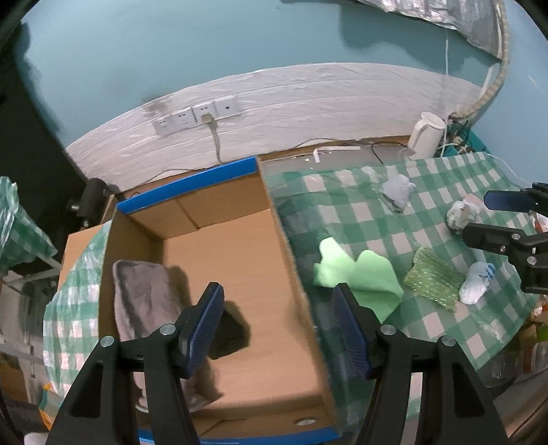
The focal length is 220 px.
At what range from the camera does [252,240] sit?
0.329 m

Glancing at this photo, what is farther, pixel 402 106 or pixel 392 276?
pixel 402 106

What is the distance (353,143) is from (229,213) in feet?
2.700

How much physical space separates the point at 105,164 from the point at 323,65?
1.003 meters

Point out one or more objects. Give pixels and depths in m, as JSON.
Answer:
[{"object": "open cardboard box", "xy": [254, 256], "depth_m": 0.315}, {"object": "folded grey towel", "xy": [145, 296], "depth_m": 0.230}]

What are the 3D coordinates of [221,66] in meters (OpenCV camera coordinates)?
(-0.173, -0.519, 0.582)

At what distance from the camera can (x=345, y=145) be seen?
939mm

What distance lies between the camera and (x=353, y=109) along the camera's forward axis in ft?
2.576

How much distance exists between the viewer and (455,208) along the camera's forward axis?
0.969ft

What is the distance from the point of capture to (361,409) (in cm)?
17.2

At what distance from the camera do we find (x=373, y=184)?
0.352 meters

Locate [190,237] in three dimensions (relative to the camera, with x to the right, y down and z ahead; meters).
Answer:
(-0.138, 0.024, 0.347)

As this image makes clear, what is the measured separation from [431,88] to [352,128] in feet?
1.509

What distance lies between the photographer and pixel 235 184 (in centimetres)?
29.1

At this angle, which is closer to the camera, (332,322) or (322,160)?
(332,322)

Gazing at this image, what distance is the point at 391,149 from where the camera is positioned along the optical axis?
925mm

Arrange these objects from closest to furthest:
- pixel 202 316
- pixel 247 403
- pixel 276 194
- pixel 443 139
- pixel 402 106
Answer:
pixel 202 316
pixel 247 403
pixel 276 194
pixel 443 139
pixel 402 106

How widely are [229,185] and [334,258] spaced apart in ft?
0.553
